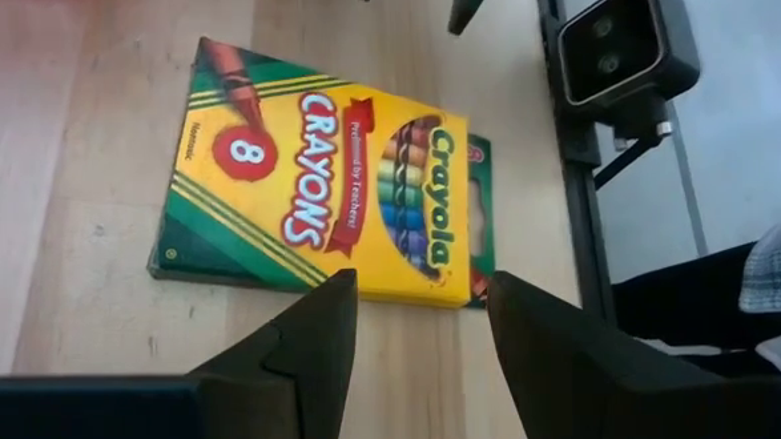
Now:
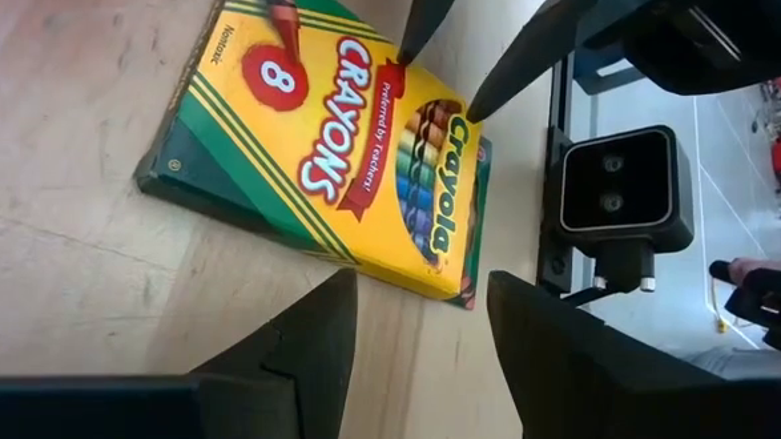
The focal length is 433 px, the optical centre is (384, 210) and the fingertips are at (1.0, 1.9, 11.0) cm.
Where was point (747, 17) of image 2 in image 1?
out of view
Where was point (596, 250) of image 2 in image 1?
[614, 116]
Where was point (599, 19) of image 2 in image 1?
out of view
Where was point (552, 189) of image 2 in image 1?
[555, 73]
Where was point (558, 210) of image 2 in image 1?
[563, 90]
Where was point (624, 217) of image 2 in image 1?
[623, 73]
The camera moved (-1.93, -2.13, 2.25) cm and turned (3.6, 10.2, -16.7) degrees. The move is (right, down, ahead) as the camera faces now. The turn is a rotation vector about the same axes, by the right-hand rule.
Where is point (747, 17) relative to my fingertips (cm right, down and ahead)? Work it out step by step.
Same point in image 1: out of view, so can't triangulate
Depth by eye ≈ 14.8 cm
Right of the camera ≈ 12.6 cm
Down from the camera ≈ -6.7 cm
Offset = (right, down, depth) − fingertips = (12.6, -6.7, 14.8) − (1.0, 1.9, 11.0) = (11.6, -8.6, 3.8) cm
Is that point where the fingertips would close? no
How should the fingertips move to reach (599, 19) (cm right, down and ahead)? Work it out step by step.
Same point in image 1: out of view, so can't triangulate
Depth by eye ≈ 14.0 cm
Right of the camera ≈ 7.1 cm
Down from the camera ≈ -6.3 cm
Offset = (right, down, depth) − fingertips = (7.1, -6.3, 14.0) − (1.0, 1.9, 11.0) = (6.1, -8.2, 3.0) cm
Is that point where the fingertips would close? no
